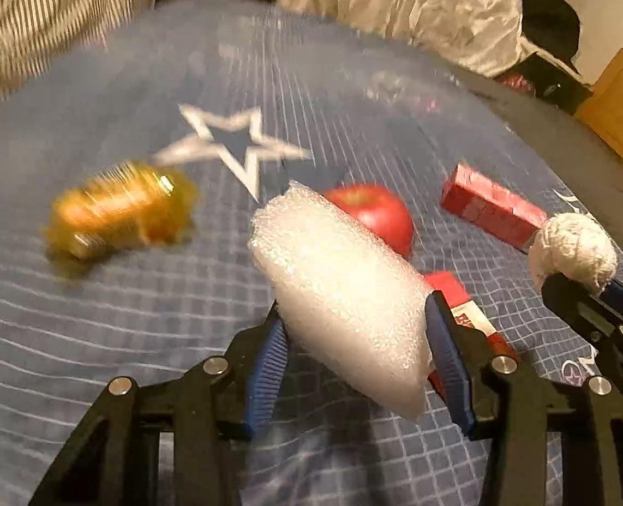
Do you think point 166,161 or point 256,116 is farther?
point 256,116

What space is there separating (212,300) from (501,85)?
4.486 feet

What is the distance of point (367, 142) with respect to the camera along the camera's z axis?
1.306ft

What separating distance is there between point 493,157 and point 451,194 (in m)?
0.243

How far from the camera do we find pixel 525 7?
1.104 m

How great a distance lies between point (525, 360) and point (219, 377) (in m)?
0.246

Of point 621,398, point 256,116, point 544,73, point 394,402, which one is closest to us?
point 621,398

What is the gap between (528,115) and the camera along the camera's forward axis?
0.856m

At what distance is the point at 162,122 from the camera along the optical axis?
0.307 m

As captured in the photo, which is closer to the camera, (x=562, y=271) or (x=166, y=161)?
(x=562, y=271)

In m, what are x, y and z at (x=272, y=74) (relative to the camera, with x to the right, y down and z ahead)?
(-0.069, -0.273, 0.465)

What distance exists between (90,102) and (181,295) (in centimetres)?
28.3

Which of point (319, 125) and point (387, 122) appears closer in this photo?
point (319, 125)

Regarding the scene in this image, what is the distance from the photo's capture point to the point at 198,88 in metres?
0.377

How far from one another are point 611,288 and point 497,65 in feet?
4.934

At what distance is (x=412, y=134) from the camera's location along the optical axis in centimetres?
45.6

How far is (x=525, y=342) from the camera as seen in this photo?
233 millimetres

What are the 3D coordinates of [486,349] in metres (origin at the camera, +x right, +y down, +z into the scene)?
(0.046, 0.027, 0.079)

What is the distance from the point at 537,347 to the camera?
0.231 meters

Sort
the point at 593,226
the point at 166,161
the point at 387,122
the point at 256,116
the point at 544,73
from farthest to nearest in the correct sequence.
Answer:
the point at 544,73 → the point at 387,122 → the point at 256,116 → the point at 166,161 → the point at 593,226

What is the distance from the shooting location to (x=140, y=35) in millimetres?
462

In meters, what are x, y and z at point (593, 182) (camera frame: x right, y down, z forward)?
(0.723, -0.169, 0.625)

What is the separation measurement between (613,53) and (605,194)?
4.196ft
